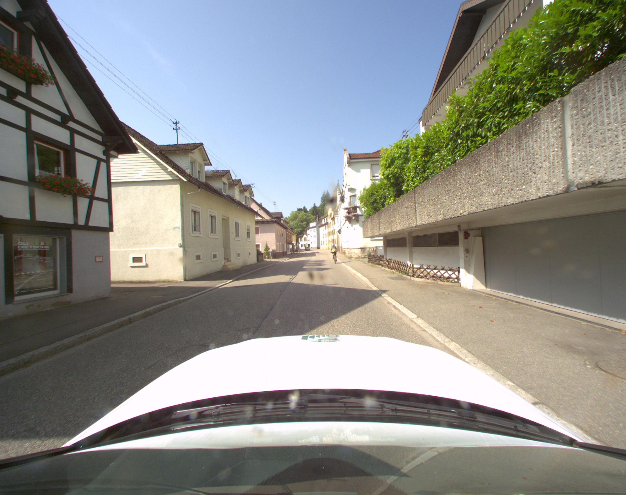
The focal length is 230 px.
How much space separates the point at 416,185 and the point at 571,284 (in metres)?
5.02

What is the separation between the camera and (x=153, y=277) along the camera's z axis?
12.1 meters

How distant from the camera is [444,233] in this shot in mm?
10053

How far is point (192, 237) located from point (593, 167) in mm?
14579

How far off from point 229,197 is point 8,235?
511 inches

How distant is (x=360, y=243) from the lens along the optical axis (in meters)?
26.0

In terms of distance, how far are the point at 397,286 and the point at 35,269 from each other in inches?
483

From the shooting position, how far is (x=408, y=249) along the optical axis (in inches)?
518

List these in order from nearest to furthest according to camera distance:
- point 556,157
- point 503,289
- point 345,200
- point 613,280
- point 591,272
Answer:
1. point 556,157
2. point 613,280
3. point 591,272
4. point 503,289
5. point 345,200

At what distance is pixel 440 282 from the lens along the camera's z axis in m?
8.75

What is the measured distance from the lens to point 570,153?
10.3 feet

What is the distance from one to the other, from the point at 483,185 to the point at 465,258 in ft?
13.3

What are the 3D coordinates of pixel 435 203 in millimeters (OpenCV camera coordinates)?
(3460, -1242, 6866)

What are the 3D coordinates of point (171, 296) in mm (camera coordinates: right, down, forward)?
(-5446, 1846, 8740)

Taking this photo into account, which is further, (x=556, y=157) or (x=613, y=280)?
(x=613, y=280)

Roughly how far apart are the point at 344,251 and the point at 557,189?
3332cm

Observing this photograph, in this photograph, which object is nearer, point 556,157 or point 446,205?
point 556,157

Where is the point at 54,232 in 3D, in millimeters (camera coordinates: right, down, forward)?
(-7422, -376, 6626)

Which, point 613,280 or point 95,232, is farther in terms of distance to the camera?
point 95,232

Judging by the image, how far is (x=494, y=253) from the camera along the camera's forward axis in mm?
7547

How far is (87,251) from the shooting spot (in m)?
7.58

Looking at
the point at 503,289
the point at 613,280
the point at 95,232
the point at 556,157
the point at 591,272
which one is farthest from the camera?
the point at 95,232

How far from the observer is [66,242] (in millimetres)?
6981
